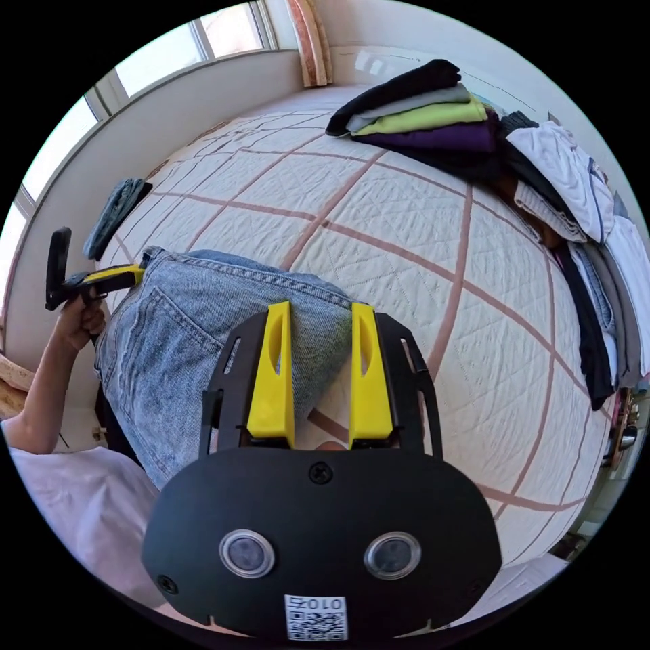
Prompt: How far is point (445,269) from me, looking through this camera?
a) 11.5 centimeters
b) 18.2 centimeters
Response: b) 18.2 centimeters

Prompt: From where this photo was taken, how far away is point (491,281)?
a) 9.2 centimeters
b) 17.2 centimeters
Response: b) 17.2 centimeters

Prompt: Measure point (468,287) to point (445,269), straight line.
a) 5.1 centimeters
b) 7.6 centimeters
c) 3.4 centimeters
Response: c) 3.4 centimeters

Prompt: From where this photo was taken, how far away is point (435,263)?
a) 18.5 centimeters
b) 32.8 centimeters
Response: a) 18.5 centimeters

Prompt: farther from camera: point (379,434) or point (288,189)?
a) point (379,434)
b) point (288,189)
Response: b) point (288,189)

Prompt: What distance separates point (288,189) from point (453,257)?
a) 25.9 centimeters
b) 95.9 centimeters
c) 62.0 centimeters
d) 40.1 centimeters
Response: a) 25.9 centimeters

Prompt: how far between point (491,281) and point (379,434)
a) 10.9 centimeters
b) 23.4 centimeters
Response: b) 23.4 centimeters

